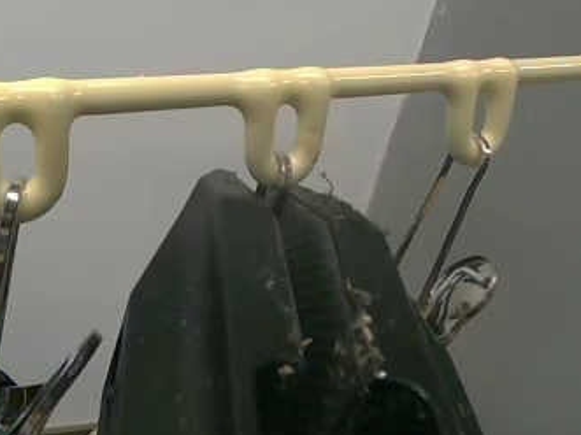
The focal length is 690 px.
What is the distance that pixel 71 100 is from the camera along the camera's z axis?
0.091 meters

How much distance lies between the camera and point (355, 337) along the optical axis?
2.76 inches

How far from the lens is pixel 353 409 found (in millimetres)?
67

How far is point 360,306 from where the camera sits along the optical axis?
0.241ft

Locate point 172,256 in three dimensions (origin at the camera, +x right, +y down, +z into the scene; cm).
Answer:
(-1.4, 0.4, 7.9)

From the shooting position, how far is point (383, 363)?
2.70 inches

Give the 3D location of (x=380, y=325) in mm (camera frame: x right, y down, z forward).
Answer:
(9, 11, 72)

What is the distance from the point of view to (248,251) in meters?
0.074

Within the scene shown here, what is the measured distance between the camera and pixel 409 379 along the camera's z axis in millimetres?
68

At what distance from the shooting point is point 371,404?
0.067 m

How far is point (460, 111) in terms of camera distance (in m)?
0.137
